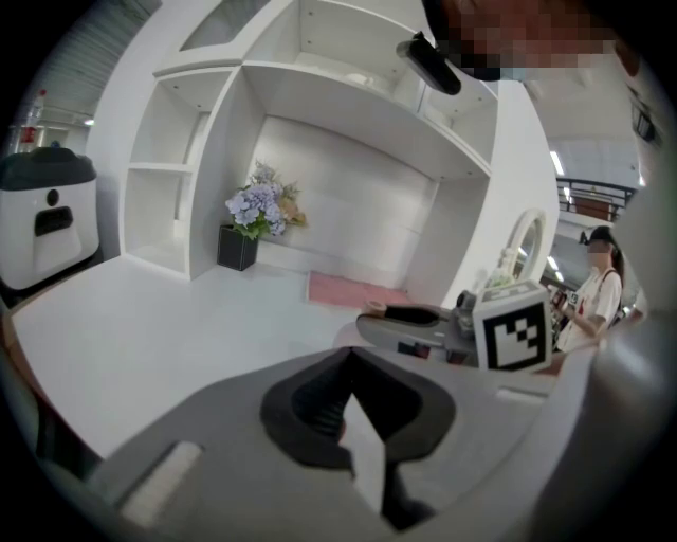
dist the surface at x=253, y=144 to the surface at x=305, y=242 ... 37.0 cm
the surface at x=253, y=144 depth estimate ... 38.4 cm
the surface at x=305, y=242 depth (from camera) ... 54.3 cm
